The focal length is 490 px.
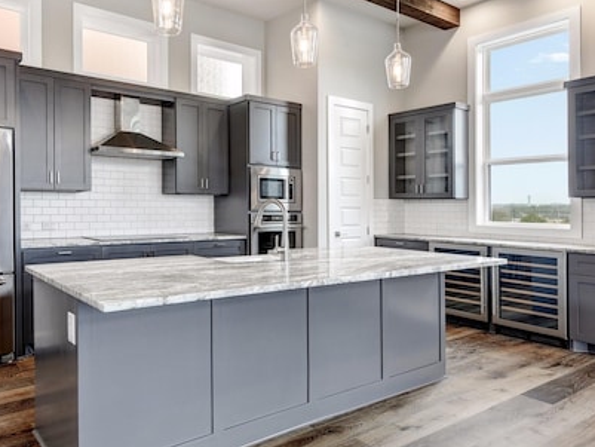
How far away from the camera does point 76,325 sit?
6.38 ft

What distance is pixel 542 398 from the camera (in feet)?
11.4

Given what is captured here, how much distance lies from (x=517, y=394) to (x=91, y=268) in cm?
286

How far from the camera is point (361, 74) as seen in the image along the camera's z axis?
6064 mm

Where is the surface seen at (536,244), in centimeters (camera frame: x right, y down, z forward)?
(220, 18, 495)

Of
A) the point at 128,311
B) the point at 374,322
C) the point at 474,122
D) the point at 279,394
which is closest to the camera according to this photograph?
the point at 128,311

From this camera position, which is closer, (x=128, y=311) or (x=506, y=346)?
(x=128, y=311)

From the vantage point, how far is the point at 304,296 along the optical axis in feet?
9.07

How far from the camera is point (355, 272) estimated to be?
265 cm

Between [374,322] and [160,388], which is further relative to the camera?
[374,322]

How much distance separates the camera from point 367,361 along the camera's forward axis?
3148mm

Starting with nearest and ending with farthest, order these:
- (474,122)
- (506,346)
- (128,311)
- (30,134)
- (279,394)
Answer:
1. (128,311)
2. (279,394)
3. (30,134)
4. (506,346)
5. (474,122)

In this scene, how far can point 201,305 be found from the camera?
2.33m

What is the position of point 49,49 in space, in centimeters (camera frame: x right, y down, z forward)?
(-236, -166, 432)

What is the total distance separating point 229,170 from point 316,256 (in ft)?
8.03

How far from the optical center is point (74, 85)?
425 cm

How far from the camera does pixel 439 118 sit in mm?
5895

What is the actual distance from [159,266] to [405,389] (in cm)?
185

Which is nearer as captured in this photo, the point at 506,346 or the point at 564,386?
the point at 564,386

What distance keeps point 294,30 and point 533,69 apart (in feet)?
11.7

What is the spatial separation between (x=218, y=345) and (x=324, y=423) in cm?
90

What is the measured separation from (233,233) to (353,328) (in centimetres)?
262

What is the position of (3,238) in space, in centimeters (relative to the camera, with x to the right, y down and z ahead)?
(-229, 12, 355)
